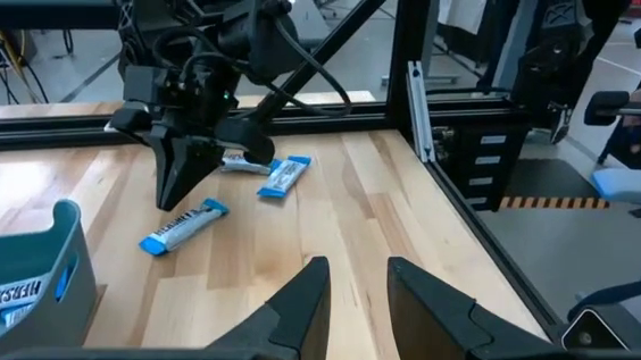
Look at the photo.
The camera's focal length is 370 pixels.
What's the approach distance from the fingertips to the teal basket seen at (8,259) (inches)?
6.9 inches
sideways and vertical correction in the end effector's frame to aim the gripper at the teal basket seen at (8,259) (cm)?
Left by 27.7 centimetres / down by 9.0 centimetres
